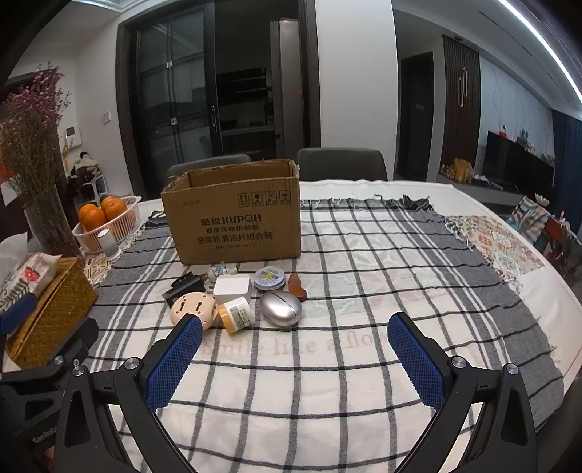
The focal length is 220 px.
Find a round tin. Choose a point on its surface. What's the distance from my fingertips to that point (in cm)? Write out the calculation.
Where the fingertips would meet: pixel (296, 312), depth ≈ 12.9 cm
Round tin: pixel (268, 278), depth ≈ 34.3 cm
Ahead = object depth - fingertip depth = 34.3 - 12.9 = 21.4 cm
Right of the fingertips ≈ -4.1 cm
Down from the fingertips ≈ 0.7 cm
Straight-line distance = sqrt(ahead^2 + right^2 + down^2) = sqrt(21.4^2 + (-4.1)^2 + 0.7^2) = 21.8 cm
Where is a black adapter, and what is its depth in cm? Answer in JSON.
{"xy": [182, 288], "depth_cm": 31.7}
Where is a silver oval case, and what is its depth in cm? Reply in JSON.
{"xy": [280, 309], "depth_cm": 28.1}
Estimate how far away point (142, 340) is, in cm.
25.9
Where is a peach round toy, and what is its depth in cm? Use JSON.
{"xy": [192, 308], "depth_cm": 27.3}
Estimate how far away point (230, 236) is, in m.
0.371
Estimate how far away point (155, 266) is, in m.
0.405
